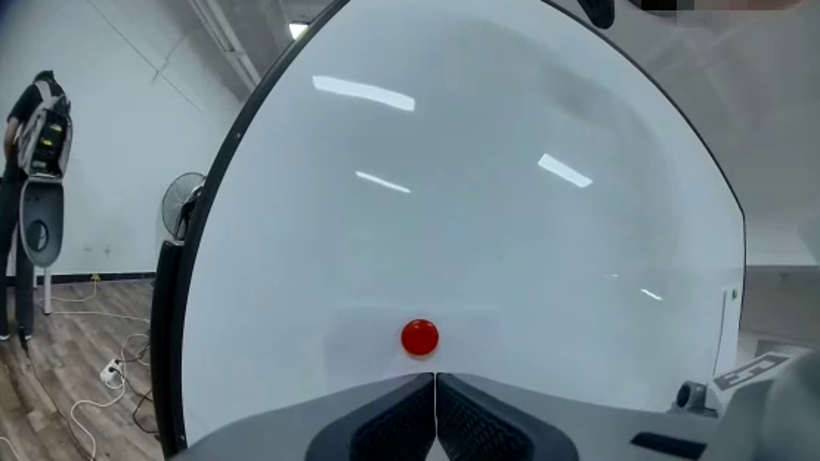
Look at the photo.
Prompt: What distance separates the magnet at 418,337 from the camera, in centimetres? A rough figure will do. Reply in plain English.
Response: The magnet at 418,337 lies at roughly 18 centimetres from the camera.

Prompt: Could a parallel gripper set to 7 centimetres close around the magnet at 418,337? True or false?
Response: True.

